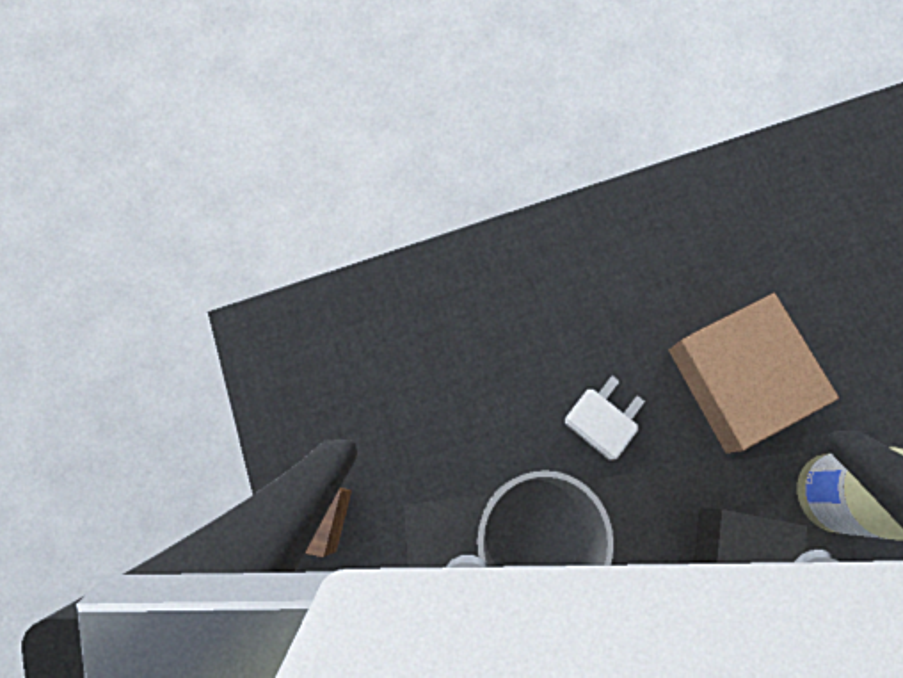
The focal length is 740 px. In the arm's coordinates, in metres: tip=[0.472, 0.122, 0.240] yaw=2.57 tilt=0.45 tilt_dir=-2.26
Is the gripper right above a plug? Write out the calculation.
Plug: pixel (603, 420)
Where the gripper would land: (525, 475)
Offset right in the image ~ 0.059 m
Offset up in the image ~ 0.037 m
Image right, in the arm's axes = (cos(yaw), sin(yaw)) = (cos(2.57), sin(2.57)) = (-0.841, 0.541)
Image up, in the arm's axes = (-sin(yaw), cos(yaw)) = (-0.541, -0.841)
Move = offset right * image right + offset up * image up = 0.059 * (-0.841, 0.541) + 0.037 * (-0.541, -0.841) = (-0.070, 0.001) m
Goal = tip + move = (0.472, 0.122) + (-0.070, 0.001) = (0.402, 0.123) m
Length of the move = sqrt((-0.070)**2 + 0.001**2) = 0.070 m
Lined up (within 0.02 m)? 0.070 >= 0.02, so no
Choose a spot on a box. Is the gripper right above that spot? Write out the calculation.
Box: pixel (752, 374)
Where the gripper would land: (525, 475)
Offset right in the image ~ 0.157 m
Offset up in the image ~ 0.064 m
Image right, in the arm's axes = (cos(yaw), sin(yaw)) = (cos(2.57), sin(2.57)) = (-0.841, 0.541)
Image up, in the arm's axes = (-sin(yaw), cos(yaw)) = (-0.541, -0.841)
Move = offset right * image right + offset up * image up = 0.157 * (-0.841, 0.541) + 0.064 * (-0.541, -0.841) = (-0.167, 0.031) m
Goal = tip + move = (0.472, 0.122) + (-0.167, 0.031) = (0.305, 0.153) m
Length of the move = sqrt((-0.167)**2 + 0.031**2) = 0.170 m
Lined up (within 0.02 m)? 0.170 >= 0.02, so no
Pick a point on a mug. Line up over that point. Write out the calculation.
Mug: pixel (544, 524)
Where the gripper would land: (525, 475)
Offset right in the image ~ 0.018 m
Offset up in the image ~ -0.029 m
Image right, in the arm's axes = (cos(yaw), sin(yaw)) = (cos(2.57), sin(2.57)) = (-0.841, 0.541)
Image up, in the arm's axes = (-sin(yaw), cos(yaw)) = (-0.541, -0.841)
Move = offset right * image right + offset up * image up = 0.018 * (-0.841, 0.541) + (-0.029) * (-0.541, -0.841) = (0.001, 0.034) m
Goal = tip + move = (0.472, 0.122) + (0.001, 0.034) = (0.473, 0.156) m
Length of the move = sqrt(0.001**2 + 0.034**2) = 0.034 m
Lined up already (within 0.02 m)? 0.034 >= 0.02, so no
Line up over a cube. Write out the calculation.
Cube: pixel (745, 540)
Where the gripper would land: (525, 475)
Offset right in the image ~ 0.136 m
Offset up in the image ~ -0.038 m
Image right, in the arm's axes = (cos(yaw), sin(yaw)) = (cos(2.57), sin(2.57)) = (-0.841, 0.541)
Image up, in the arm's axes = (-sin(yaw), cos(yaw)) = (-0.541, -0.841)
Move = offset right * image right + offset up * image up = 0.136 * (-0.841, 0.541) + (-0.038) * (-0.541, -0.841) = (-0.094, 0.106) m
Goal = tip + move = (0.472, 0.122) + (-0.094, 0.106) = (0.378, 0.228) m
Length of the move = sqrt((-0.094)**2 + 0.106**2) = 0.142 m
Lined up already (within 0.02 m)? 0.142 >= 0.02, so no
